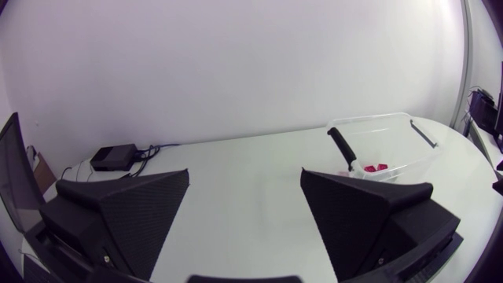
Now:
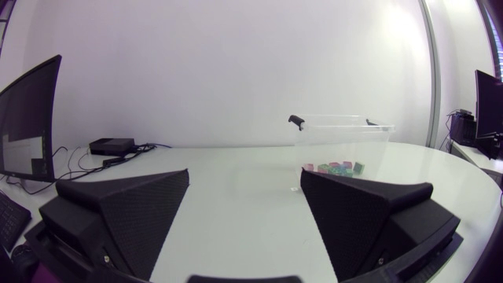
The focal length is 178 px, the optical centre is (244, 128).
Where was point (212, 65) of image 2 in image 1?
[210, 43]
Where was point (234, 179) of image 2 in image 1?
[261, 202]
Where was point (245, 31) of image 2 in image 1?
out of view
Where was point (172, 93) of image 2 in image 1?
[165, 85]
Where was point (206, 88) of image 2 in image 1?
[207, 73]
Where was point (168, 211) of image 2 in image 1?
on the gripper
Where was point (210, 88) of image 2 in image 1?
[212, 72]
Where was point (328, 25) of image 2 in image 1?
out of view
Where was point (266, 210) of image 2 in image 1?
[302, 251]
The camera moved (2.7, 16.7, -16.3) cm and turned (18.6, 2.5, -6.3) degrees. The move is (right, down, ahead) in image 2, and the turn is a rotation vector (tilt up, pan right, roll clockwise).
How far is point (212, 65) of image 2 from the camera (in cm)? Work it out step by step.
Same point in image 1: (210, 43)
Lens distortion: too large to triangulate
Depth ≈ 73.1 cm
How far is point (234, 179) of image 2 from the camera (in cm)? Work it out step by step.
Same point in image 1: (261, 202)
Lens distortion: too large to triangulate
Depth ≈ 50.5 cm
